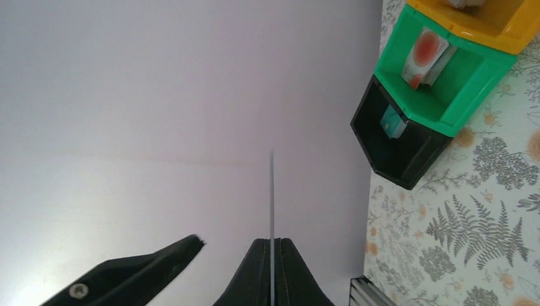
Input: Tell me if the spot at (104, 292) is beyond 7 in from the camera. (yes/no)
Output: no
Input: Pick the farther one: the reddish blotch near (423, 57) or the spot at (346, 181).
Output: Farther: the spot at (346, 181)
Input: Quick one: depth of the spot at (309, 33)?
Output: 25.1 in, roughly.
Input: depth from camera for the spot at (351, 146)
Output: Around 26.6 in.
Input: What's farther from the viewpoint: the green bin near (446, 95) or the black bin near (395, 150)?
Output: The farther one is the black bin.
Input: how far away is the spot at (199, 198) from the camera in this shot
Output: I'd say 24.1 in.
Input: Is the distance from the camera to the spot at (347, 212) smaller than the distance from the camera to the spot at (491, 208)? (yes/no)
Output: no
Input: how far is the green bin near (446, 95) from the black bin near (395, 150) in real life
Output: About 5.2 in.
